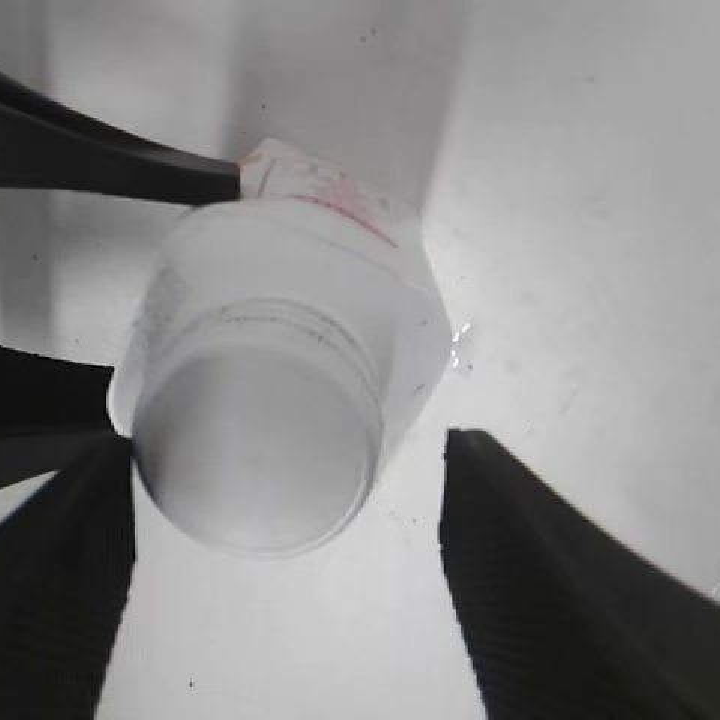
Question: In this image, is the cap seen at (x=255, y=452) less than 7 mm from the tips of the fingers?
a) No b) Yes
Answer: a)

